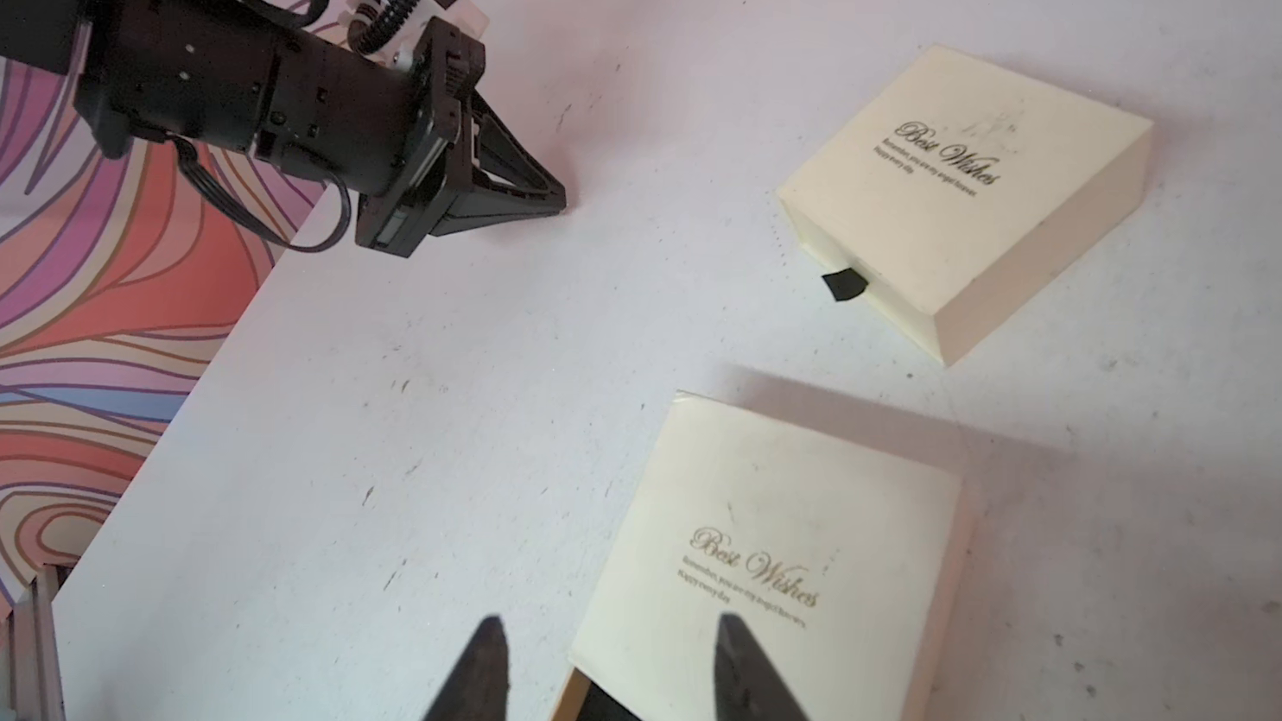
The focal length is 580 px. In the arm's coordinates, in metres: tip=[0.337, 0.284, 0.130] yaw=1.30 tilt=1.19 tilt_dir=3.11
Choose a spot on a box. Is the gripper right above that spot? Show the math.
Box: at (982, 172)
Spot straight below the gripper: (804, 718)
Error right in the picture ≈ 0.096 m
Error up in the picture ≈ 0.133 m
Picture right, in the arm's axes = (cos(yaw), sin(yaw)) = (cos(1.30), sin(1.30)) = (0.267, 0.964)
Picture up, in the arm's axes = (-sin(yaw), cos(yaw)) = (-0.964, 0.267)
Move = error right · picture right + error up · picture up = 0.096 · (0.267, 0.964) + 0.133 · (-0.964, 0.267) = (-0.103, 0.128) m
Target = tip + move = (0.337, 0.284) + (-0.103, 0.128) = (0.234, 0.412) m
Length of the move = √((-0.103)² + 0.128²) = 0.164 m
Lined up (within 0.02 m)? 0.164 ≥ 0.02, so no
